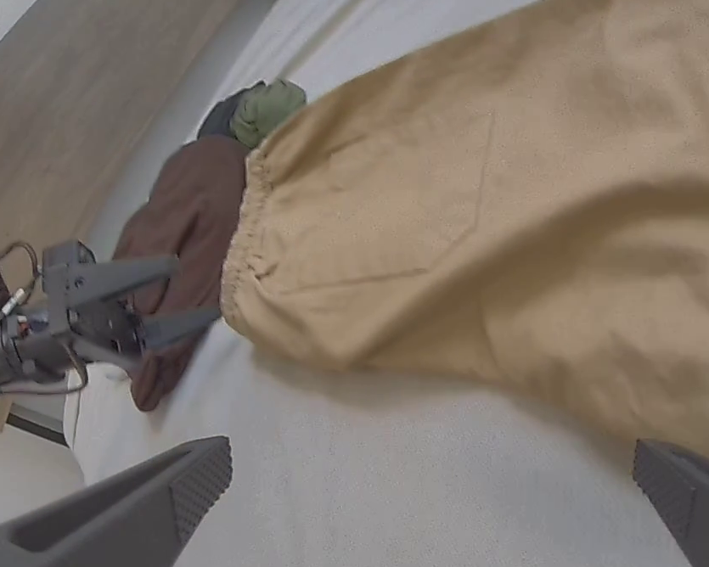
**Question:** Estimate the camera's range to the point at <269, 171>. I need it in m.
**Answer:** 0.342 m from the camera.

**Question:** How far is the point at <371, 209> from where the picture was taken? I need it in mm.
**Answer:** 256 mm from the camera.

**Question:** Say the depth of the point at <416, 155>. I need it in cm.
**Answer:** The point at <416, 155> sits about 26.0 cm away.

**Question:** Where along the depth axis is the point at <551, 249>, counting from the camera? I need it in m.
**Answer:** Maybe 0.156 m.

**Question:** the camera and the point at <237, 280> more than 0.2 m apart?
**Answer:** yes

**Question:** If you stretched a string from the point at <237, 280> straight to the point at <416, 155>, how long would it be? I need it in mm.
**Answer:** About 154 mm apart.

